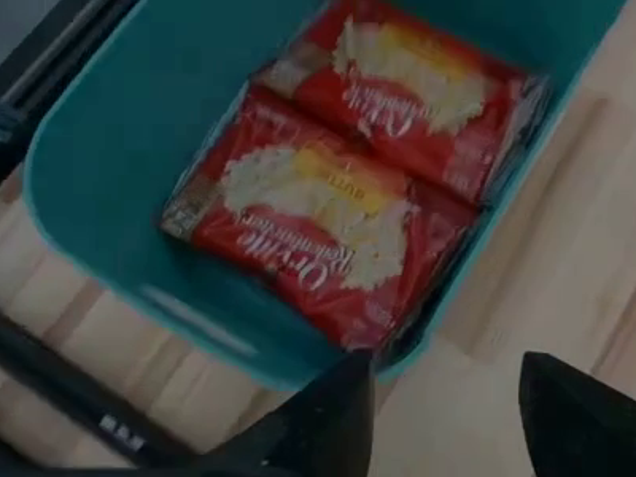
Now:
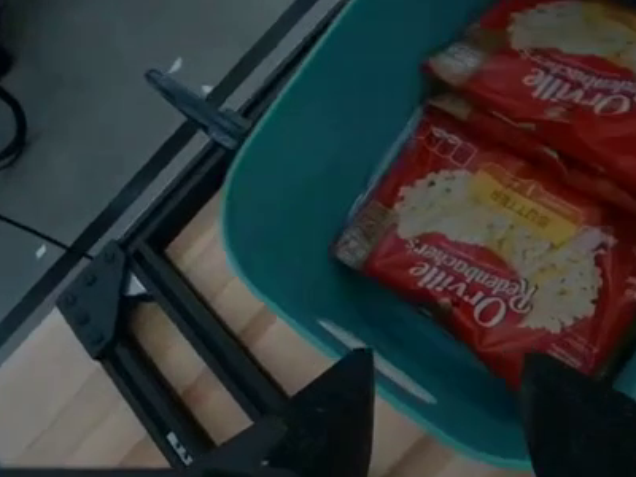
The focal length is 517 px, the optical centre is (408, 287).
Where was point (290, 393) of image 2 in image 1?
[110, 387]
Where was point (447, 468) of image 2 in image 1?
hidden
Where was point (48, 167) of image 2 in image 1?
out of view
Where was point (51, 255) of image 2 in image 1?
out of view
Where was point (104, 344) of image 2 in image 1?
out of view
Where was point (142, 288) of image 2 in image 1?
out of view
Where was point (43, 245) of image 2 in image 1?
out of view
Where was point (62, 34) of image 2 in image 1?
out of view
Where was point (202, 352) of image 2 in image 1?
out of view
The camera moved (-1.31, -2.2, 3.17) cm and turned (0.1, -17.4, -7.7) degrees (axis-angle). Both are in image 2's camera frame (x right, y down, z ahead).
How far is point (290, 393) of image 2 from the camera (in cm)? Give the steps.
Match in image 1: (110, 387)
Lens distortion: small
With the camera's turn undone = (110, 387) rotated by (-0.1, 17.4, 7.7) degrees = (283, 350)
Parallax in y = 350 − 393 = -43 px
Pixels from centre = 350 − 287 = 63 px
Depth = (focal length × move down − pixels from centre × move ahead) / parallax = (517 × (-2.2) − 63 × 3.17) / (-43) = (-1137.4 − 199.71) / (-43) = -1337.11 / (-43) = 31.1 cm
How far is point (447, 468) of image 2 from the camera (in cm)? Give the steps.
Match in image 1: hidden, so can't triangulate
Depth ≈ 27.5 cm
